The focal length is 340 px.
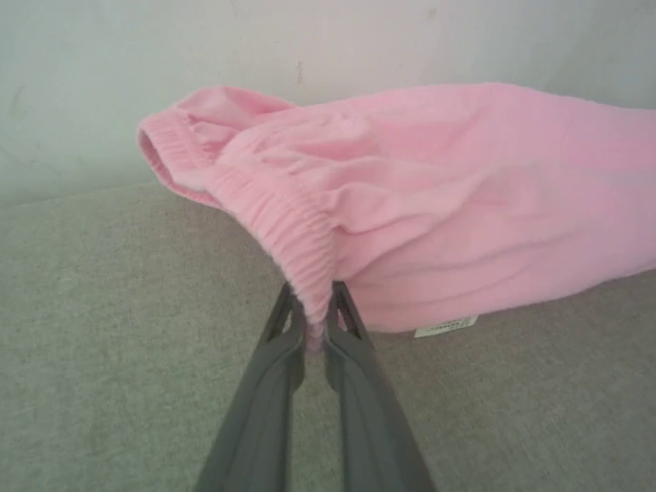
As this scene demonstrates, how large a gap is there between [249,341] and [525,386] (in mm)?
122

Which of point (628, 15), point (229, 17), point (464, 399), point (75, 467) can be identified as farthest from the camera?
point (628, 15)

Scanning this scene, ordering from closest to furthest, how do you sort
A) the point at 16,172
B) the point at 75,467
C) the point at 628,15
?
the point at 75,467 < the point at 16,172 < the point at 628,15

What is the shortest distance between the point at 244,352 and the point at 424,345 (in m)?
0.080

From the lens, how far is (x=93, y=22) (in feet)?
0.789

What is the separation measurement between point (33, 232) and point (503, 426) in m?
0.251

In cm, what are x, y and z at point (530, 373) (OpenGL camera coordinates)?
(9.0, -5.7, -14.7)

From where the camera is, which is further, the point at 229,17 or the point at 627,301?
the point at 229,17

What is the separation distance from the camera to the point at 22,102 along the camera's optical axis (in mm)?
262

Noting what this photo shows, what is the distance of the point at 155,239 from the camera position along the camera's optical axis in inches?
7.27

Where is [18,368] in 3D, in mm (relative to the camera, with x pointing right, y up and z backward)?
(-124, -49, -130)

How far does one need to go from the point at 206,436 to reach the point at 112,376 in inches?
1.83

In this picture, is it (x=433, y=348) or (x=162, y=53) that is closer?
(x=433, y=348)

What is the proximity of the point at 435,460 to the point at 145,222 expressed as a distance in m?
0.186

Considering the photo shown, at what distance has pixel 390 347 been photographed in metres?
0.151

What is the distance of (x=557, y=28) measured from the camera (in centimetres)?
37.2

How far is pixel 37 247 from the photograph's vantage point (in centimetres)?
17.5

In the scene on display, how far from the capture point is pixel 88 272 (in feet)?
0.542

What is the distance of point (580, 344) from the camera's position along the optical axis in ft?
0.524

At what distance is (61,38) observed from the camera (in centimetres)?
24.0

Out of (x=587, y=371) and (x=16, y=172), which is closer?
(x=587, y=371)

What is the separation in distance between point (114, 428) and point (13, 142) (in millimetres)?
293

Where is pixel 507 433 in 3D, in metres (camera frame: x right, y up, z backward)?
(0.071, -0.074, -0.130)
